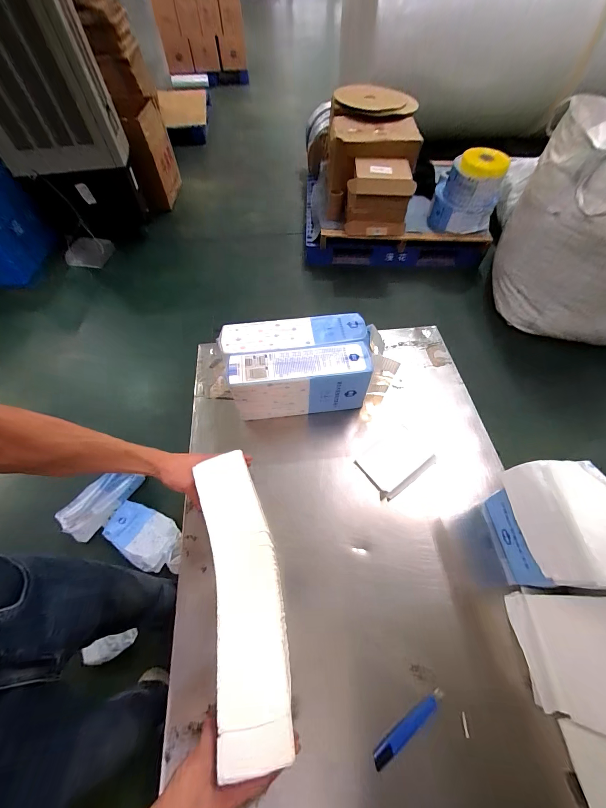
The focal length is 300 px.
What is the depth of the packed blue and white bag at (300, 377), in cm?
72.5
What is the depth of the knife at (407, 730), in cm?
48.0
